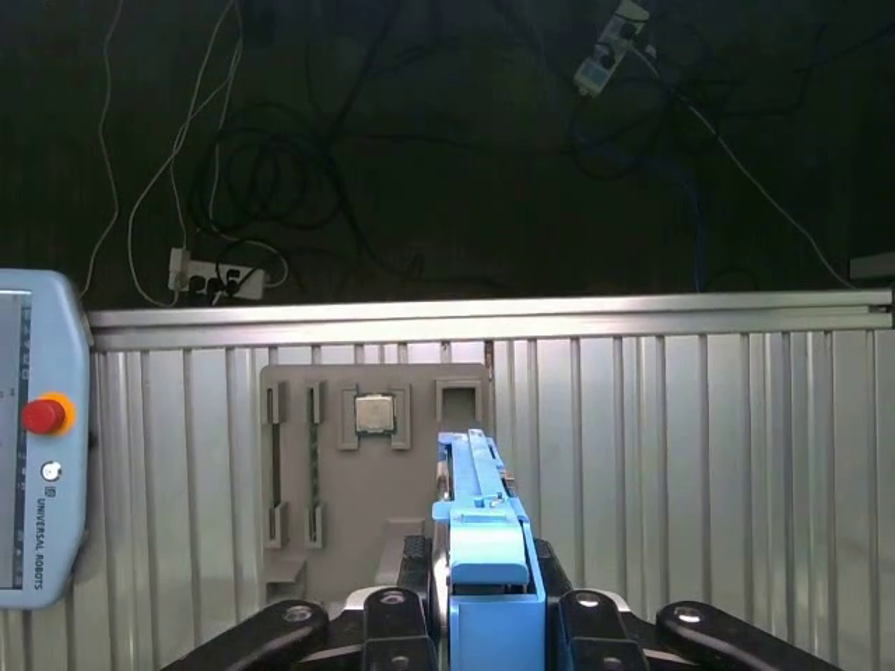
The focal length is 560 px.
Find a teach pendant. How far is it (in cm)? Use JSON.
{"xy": [35, 448], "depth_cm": 47.4}
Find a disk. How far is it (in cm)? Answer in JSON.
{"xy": [483, 510], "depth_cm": 14.2}
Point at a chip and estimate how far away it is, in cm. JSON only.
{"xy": [374, 414], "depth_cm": 49.2}
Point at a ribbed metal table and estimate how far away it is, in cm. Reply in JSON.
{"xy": [671, 463], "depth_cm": 51.5}
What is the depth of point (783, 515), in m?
0.517
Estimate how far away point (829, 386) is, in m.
0.516
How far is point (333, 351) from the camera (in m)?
0.511
